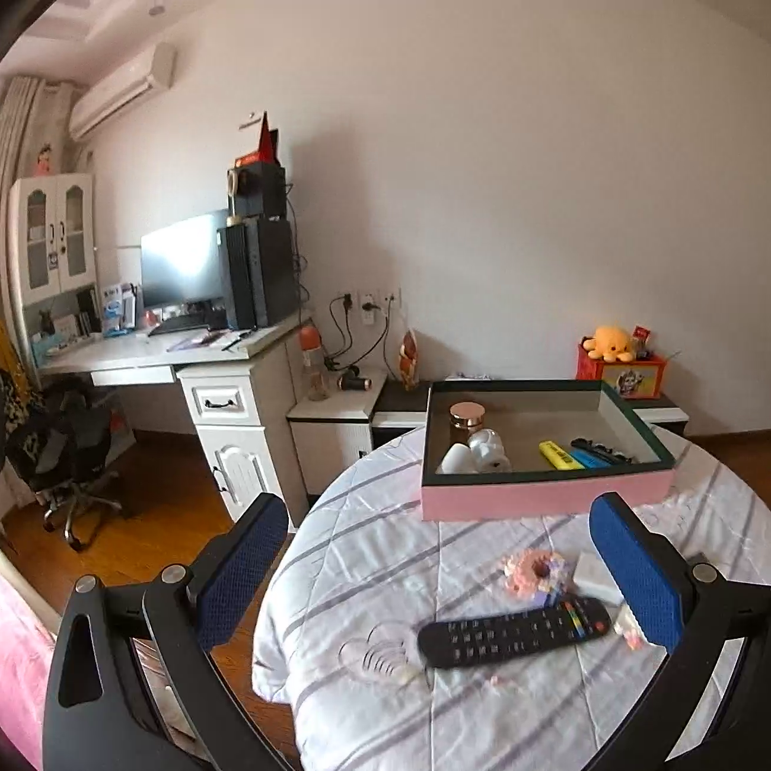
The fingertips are 17.8cm off the tabletop.
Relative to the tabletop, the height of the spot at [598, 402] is 1.6cm.
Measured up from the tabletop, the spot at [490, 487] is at 3.9cm.
